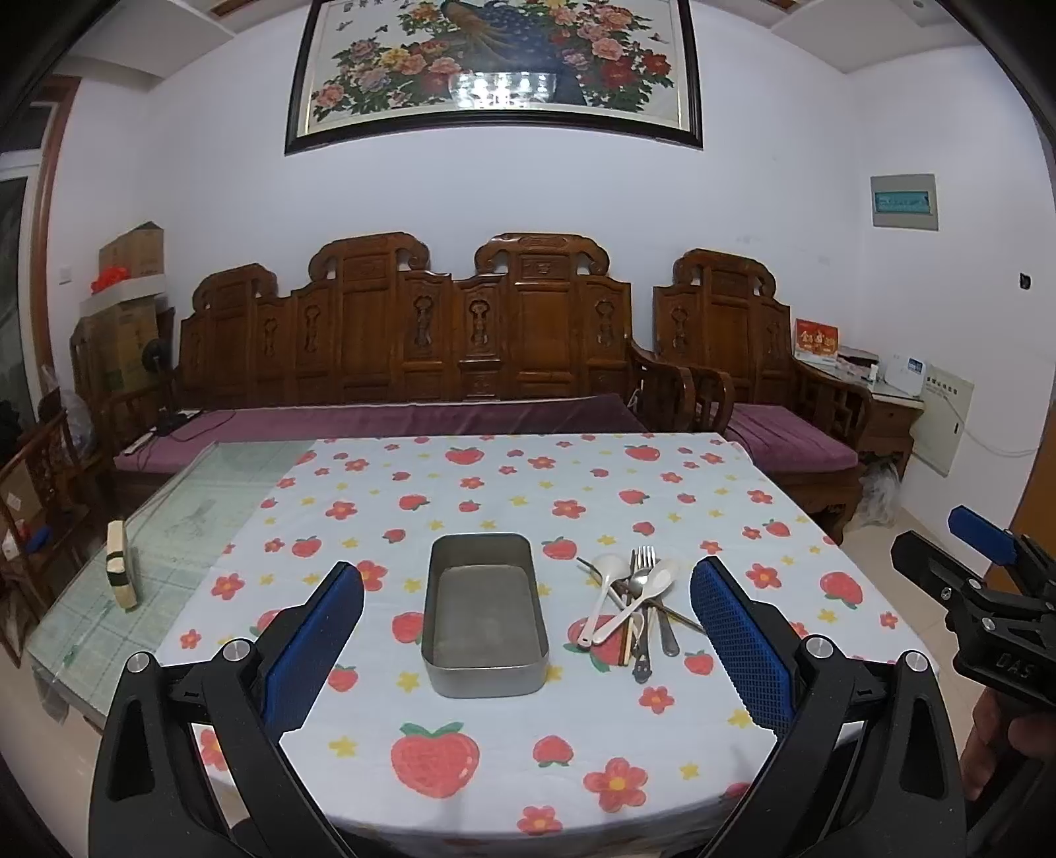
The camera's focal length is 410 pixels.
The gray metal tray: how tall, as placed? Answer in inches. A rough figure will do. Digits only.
2
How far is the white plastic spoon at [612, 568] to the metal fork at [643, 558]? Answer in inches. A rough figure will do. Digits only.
3
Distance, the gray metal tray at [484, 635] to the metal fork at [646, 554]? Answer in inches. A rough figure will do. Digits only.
10
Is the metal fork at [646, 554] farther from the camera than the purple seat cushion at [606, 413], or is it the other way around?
purple seat cushion
